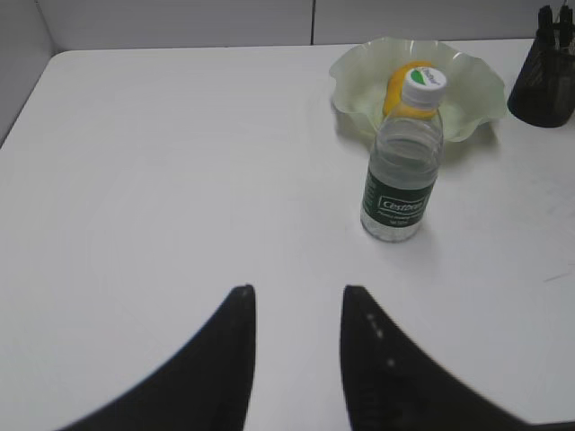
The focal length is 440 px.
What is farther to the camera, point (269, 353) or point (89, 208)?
point (89, 208)

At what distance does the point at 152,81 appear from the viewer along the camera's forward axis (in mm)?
622

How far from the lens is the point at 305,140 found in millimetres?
540

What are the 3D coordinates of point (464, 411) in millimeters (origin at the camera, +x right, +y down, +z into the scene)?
(26, 31, 65)

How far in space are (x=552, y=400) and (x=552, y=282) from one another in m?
0.112

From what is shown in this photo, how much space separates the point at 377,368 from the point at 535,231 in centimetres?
43.5

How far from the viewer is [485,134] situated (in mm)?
552

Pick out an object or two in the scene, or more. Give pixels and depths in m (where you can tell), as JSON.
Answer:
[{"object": "pen holder", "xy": [544, 81], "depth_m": 0.533}, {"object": "plate", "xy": [350, 81], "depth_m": 0.573}, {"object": "mango", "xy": [396, 90]}, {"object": "bottle", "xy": [402, 171], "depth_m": 0.368}]

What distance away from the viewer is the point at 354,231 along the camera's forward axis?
0.443m

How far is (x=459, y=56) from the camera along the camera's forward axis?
580 mm

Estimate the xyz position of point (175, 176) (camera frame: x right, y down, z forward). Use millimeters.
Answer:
(-125, -26, 493)

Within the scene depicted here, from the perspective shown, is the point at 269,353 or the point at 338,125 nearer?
the point at 269,353

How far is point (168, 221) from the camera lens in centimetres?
44.9

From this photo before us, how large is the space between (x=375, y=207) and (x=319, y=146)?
14.8 cm

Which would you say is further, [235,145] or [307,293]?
[235,145]

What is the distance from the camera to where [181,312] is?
38.0 centimetres

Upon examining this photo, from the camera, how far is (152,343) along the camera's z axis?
0.361m

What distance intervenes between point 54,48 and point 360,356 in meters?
0.730
